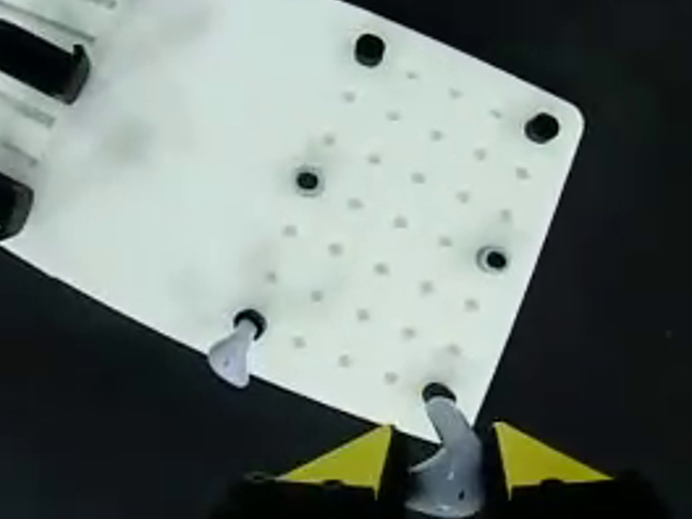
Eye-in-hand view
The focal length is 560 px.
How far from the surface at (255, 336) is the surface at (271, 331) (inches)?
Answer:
0.3 in
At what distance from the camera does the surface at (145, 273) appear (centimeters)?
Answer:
22.0 cm
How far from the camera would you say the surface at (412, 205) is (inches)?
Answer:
8.8 in
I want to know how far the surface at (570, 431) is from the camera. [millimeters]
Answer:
228 mm
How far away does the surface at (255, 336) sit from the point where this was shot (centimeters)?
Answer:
21.4 cm
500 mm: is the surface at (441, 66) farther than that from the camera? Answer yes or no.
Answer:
No
